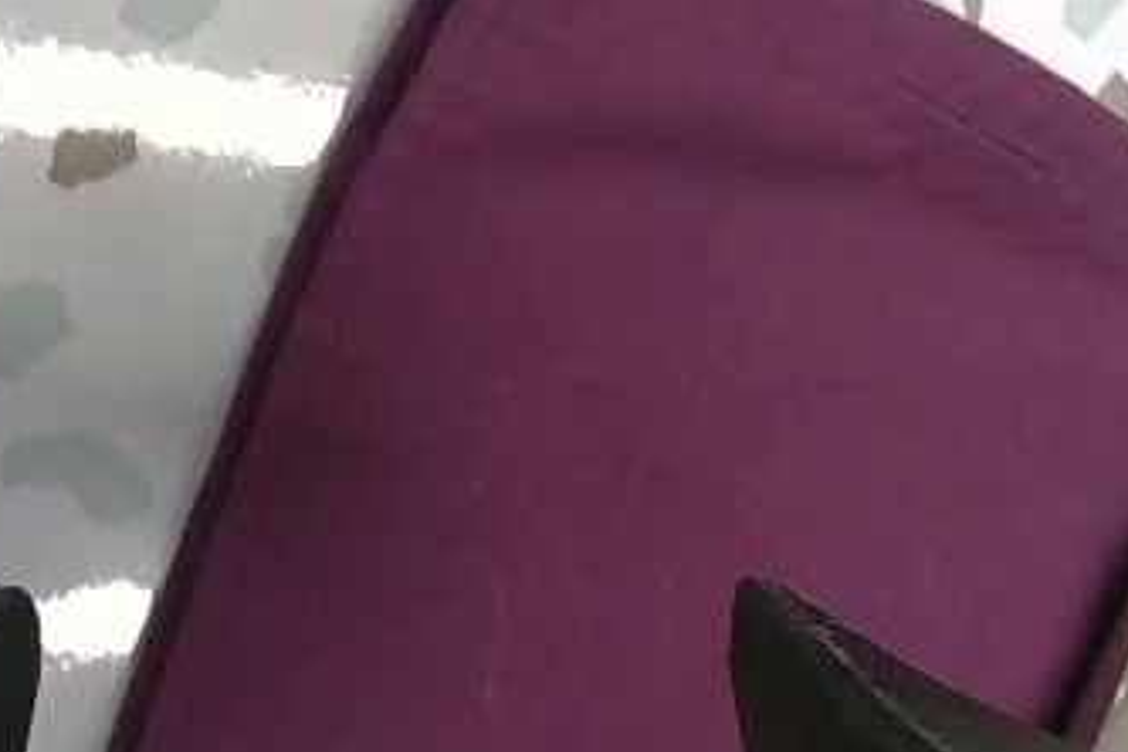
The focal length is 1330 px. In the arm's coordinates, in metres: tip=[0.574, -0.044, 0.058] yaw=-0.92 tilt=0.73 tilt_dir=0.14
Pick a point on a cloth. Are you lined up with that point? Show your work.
Cloth: pixel (702, 272)
Spot straight below the gripper: (298, 516)
Gap right in the image ~ 0.063 m
Gap up in the image ~ 0.030 m
Image right, in the arm's axes = (cos(yaw), sin(yaw)) = (cos(-0.92), sin(-0.92)) = (0.606, -0.796)
Image up, in the arm's axes = (-sin(yaw), cos(yaw)) = (0.796, 0.606)
Move = gap right * image right + gap up * image up = 0.063 * (0.606, -0.796) + 0.030 * (0.796, 0.606) = (0.062, -0.032) m
New position = tip + move = (0.574, -0.044) + (0.062, -0.032) = (0.636, -0.076) m
Length of the move = sqrt(0.062**2 + (-0.032)**2) = 0.070 m
Lined up (within 0.02 m)? 0.070 >= 0.02, so no
